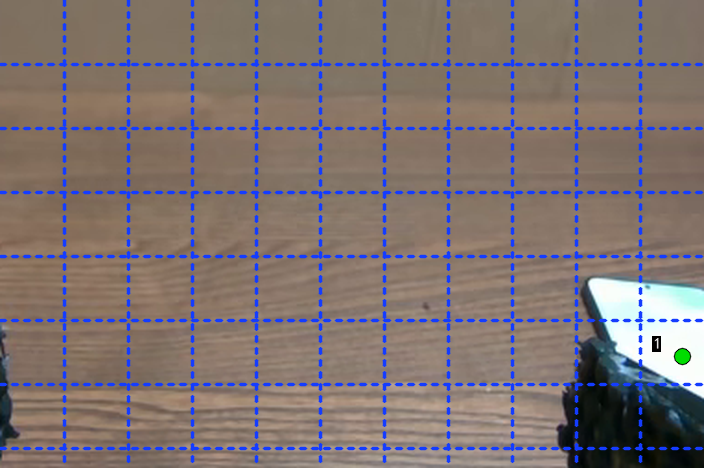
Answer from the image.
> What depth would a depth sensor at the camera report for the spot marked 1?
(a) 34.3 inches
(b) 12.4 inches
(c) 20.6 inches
(b) 12.4 inches
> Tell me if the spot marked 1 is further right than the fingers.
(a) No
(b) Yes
(b) Yes
